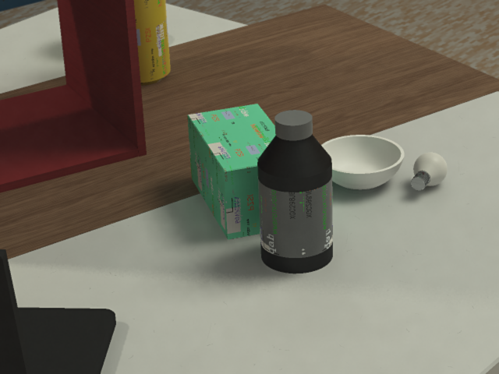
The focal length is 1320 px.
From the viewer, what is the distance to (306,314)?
3.376 feet

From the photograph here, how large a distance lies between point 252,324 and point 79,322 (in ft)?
0.436

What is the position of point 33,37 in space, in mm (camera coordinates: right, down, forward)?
(-261, -181, 1593)

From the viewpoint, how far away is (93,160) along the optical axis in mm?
1266

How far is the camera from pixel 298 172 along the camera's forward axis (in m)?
1.043

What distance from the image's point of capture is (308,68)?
57.83 inches

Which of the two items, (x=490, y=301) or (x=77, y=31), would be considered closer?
(x=490, y=301)

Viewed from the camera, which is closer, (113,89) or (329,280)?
(329,280)

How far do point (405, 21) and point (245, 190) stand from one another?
2948 mm

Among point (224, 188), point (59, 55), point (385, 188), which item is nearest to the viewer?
point (224, 188)

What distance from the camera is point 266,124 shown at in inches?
46.63

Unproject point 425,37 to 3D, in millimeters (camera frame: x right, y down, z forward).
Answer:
(515, -439, 3864)

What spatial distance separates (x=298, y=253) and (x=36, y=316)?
0.217 metres

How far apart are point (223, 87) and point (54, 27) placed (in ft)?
0.967

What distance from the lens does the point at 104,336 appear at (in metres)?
0.991

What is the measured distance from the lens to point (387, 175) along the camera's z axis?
3.900 feet

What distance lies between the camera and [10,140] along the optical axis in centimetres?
131.2
